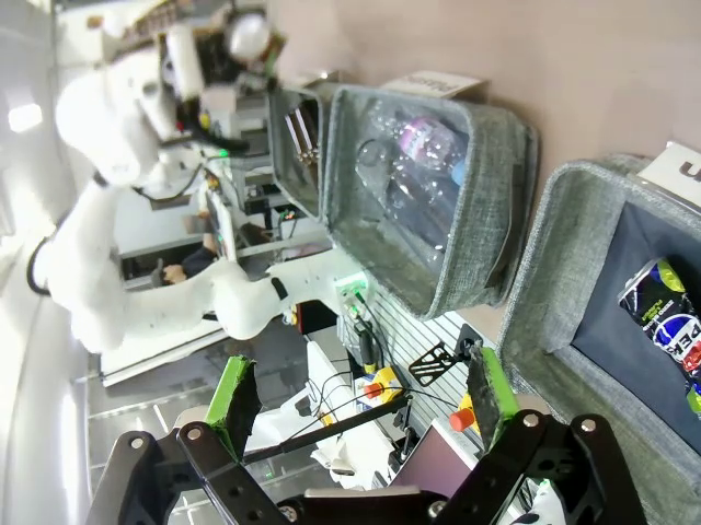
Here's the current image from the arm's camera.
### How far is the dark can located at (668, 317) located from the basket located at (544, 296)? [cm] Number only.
14.4

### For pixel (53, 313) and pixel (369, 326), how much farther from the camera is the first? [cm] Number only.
166.2

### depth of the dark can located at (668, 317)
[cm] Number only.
22.8

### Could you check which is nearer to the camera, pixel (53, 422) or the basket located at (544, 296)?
basket located at (544, 296)

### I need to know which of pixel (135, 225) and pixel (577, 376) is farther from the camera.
pixel (135, 225)

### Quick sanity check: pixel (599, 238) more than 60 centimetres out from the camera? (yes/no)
No

